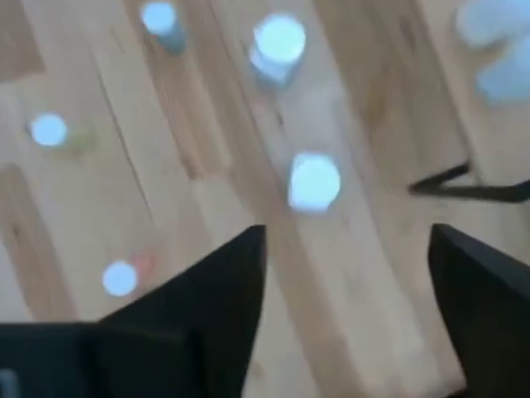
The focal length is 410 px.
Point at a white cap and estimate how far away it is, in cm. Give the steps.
Position in the image: (120, 277)
Edge pixels: (102, 279), (138, 279)
Size in pixels = 138 − 102 = 36 px
True size ≈ 2.8 cm
Distance = focal length × true size ÷ size in pixels = 410 × 2.8 ÷ 36 = 31.9 cm
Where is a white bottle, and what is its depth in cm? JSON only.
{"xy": [510, 5], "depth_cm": 23.4}
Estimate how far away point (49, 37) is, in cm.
38.4
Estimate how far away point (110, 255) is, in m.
0.385
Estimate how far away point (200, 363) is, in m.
0.058
